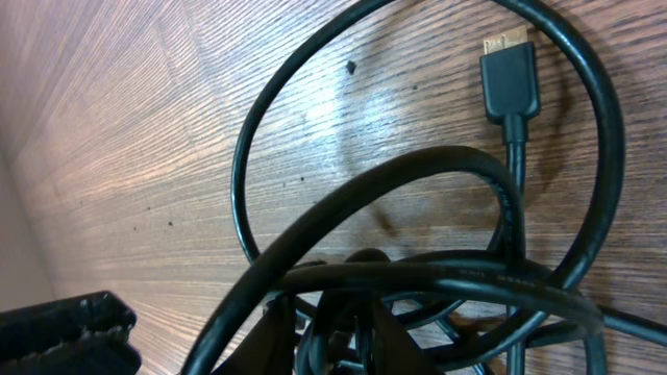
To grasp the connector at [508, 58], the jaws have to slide right.
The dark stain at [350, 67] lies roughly 0.097 metres from the fingertips.
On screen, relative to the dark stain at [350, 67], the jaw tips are lower.
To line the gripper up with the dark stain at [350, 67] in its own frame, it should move 0.008 metres to the right and 0.058 metres up.
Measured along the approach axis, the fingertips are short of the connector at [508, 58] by 0.035 metres.
